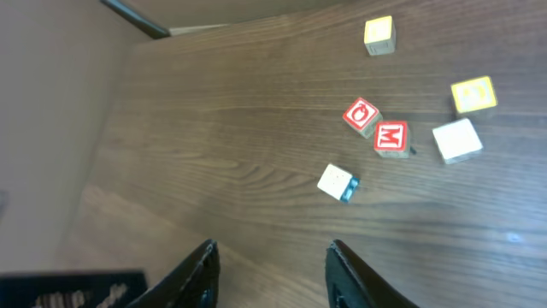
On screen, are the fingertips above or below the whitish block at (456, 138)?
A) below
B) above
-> A) below
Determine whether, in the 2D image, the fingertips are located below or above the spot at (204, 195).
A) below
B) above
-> A) below
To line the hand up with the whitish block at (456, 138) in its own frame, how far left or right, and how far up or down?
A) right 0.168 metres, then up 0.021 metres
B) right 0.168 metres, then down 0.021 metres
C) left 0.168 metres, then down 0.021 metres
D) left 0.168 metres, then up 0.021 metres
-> B) right 0.168 metres, then down 0.021 metres
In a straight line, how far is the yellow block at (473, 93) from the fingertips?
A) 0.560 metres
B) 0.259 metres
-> B) 0.259 metres
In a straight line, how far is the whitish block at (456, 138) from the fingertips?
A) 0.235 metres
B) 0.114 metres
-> A) 0.235 metres
